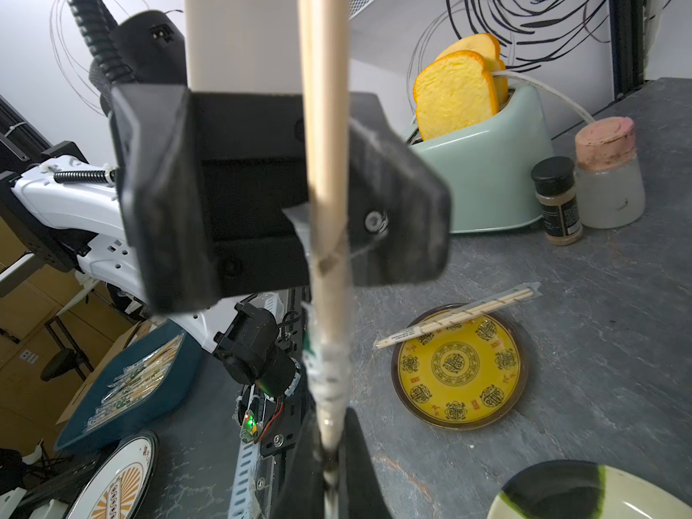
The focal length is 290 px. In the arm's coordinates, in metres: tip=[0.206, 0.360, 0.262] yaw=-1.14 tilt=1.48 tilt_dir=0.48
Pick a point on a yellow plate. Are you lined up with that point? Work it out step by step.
Yellow plate: pixel (459, 370)
Going straight down, the gripper lands: below the picture
Error right in the picture ≈ 0.034 m
Error up in the picture ≈ 0.169 m
Picture right, in the arm's axes = (cos(yaw), sin(yaw)) = (cos(-1.14), sin(-1.14)) = (0.418, -0.909)
Picture up, in the arm's axes = (-sin(yaw), cos(yaw)) = (0.909, 0.418)
Move = error right * picture right + error up * picture up = 0.034 * (0.418, -0.909) + 0.169 * (0.909, 0.418) = (0.168, 0.040) m
Target = tip + move = (0.206, 0.360) + (0.168, 0.040) = (0.374, 0.400) m
Distance to move = sqrt(0.168^2 + 0.040^2) = 0.173 m
Lined up (within 0.02 m)? 0.173 >= 0.02, so no
